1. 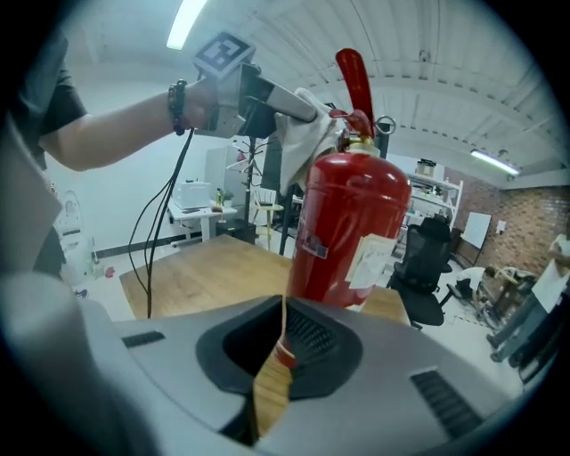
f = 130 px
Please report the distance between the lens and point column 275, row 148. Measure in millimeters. 1310
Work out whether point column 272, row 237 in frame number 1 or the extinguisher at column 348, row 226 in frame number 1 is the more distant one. point column 272, row 237 in frame number 1
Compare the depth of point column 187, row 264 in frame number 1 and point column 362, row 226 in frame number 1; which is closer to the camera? point column 362, row 226 in frame number 1
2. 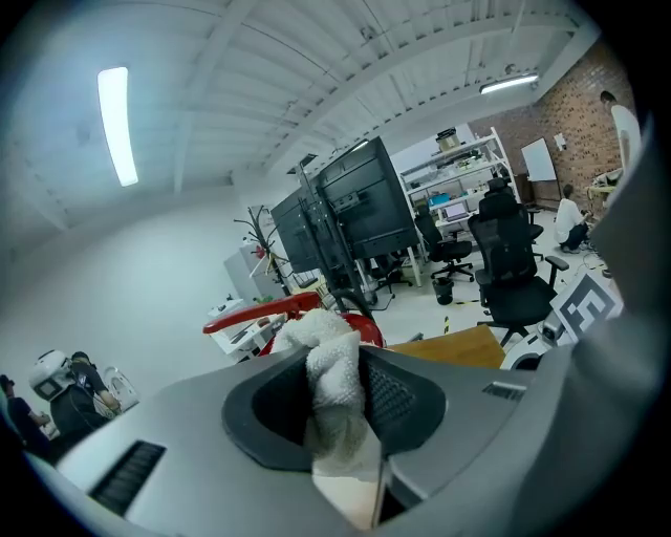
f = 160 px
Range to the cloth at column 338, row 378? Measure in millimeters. 74
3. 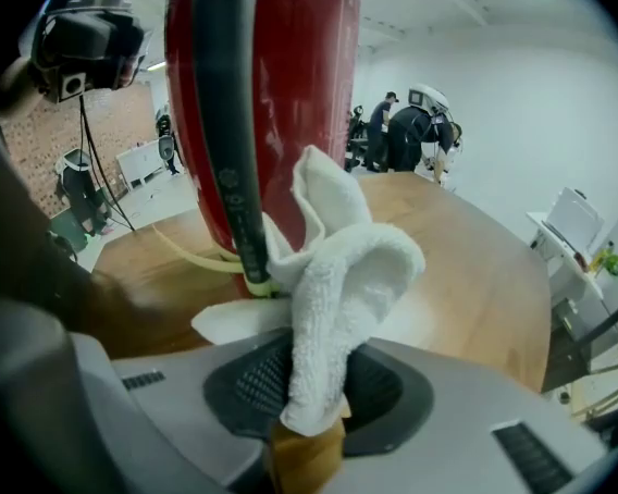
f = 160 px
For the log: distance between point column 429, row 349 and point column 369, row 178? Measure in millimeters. 459
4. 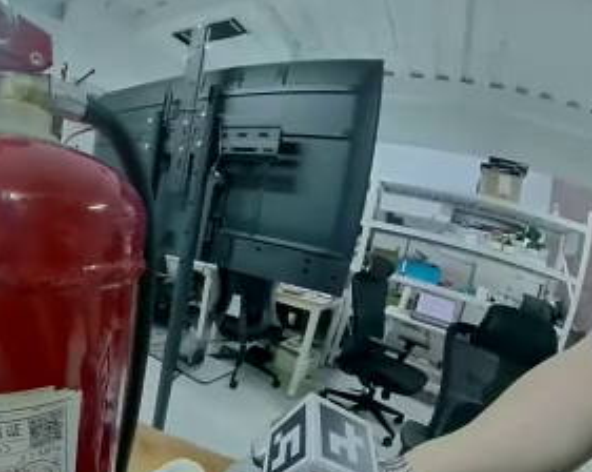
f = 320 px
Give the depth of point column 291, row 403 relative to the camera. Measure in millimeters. 2184
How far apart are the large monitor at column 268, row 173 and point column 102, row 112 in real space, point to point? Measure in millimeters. 906
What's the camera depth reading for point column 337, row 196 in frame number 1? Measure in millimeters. 114
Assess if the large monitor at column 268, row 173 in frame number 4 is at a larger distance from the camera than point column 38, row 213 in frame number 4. yes
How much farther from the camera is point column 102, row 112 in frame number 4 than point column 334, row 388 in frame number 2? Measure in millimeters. 65
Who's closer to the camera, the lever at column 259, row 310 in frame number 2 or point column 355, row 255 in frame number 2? lever at column 259, row 310 in frame number 2
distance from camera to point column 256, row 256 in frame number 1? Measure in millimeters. 633
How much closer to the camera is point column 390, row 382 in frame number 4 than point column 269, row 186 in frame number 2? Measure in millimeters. 676
